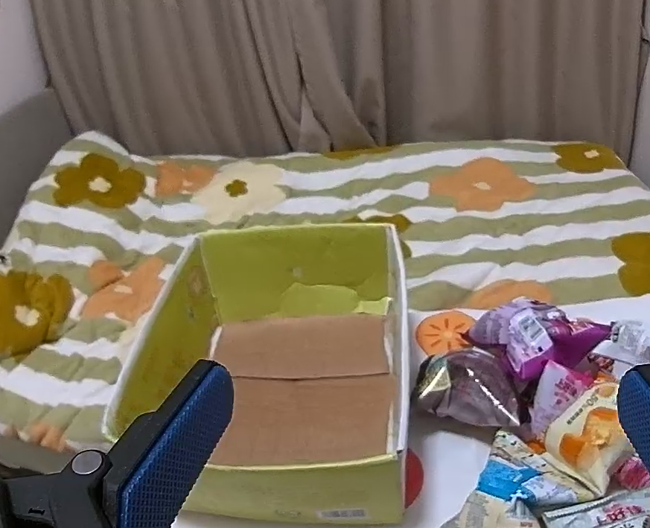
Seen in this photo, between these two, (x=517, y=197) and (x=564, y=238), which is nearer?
(x=564, y=238)

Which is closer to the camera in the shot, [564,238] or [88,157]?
[564,238]

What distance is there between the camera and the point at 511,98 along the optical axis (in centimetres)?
138.7

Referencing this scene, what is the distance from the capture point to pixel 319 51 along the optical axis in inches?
50.87

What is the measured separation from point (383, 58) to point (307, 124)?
1.072 ft

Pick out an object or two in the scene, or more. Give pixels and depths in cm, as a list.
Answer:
- open green box (278, 495): 32.3 cm

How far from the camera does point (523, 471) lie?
0.303 metres

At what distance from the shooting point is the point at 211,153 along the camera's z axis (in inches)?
64.51

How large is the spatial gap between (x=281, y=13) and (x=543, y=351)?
1.275 m

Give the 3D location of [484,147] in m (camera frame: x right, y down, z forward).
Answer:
(0.478, -0.358, 1.306)

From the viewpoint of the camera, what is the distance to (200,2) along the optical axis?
1278 mm

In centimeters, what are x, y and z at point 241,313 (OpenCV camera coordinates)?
(-10.9, 6.3, 58.4)

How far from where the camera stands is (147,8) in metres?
1.294

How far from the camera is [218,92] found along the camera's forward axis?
147.9 cm

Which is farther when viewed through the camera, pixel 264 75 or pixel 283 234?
pixel 264 75

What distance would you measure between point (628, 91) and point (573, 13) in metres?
0.320

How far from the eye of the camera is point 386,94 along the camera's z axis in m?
1.435

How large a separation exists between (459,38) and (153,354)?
50.05 inches
